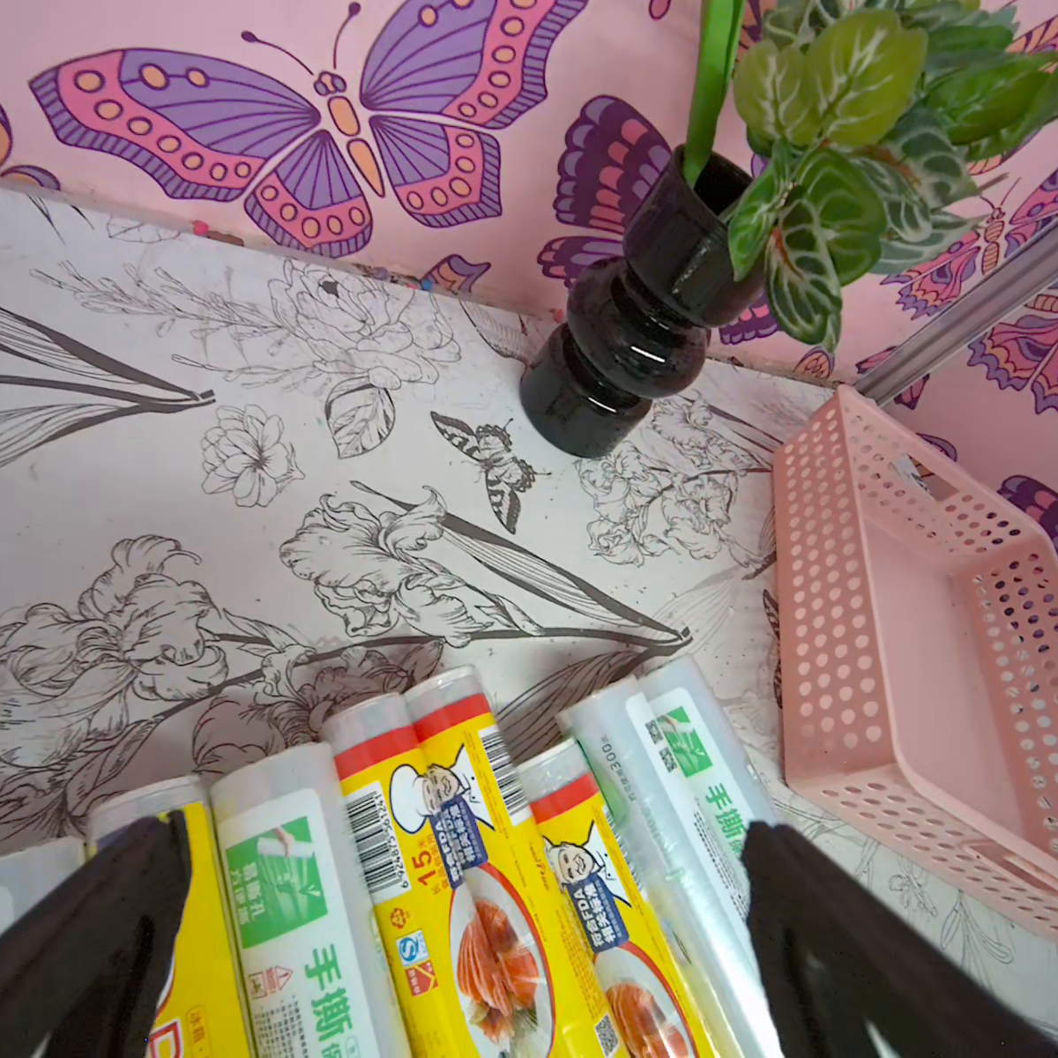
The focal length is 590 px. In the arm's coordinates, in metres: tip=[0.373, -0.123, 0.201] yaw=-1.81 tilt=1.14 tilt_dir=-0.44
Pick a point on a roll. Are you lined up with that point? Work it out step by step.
Roll: pixel (321, 997)
Going straight down, the gripper lands at: (295, 922)
Gap right in the image ≈ 0.012 m
Gap up in the image ≈ -0.020 m
Image right, in the arm's axes = (cos(yaw), sin(yaw)) = (cos(-1.81), sin(-1.81)) = (-0.237, -0.972)
Image up, in the arm's axes = (-sin(yaw), cos(yaw)) = (0.972, -0.237)
Move = gap right × image right + gap up × image up = 0.012 × (-0.237, -0.972) + (-0.020) × (0.972, -0.237) = (-0.022, -0.007) m
Goal = tip + move = (0.373, -0.123) + (-0.022, -0.007) = (0.351, -0.130) m
Distance to move = √((-0.022)² + (-0.007)²) = 0.023 m
Lined up (within 0.02 m)? 0.023 ≥ 0.02, so no
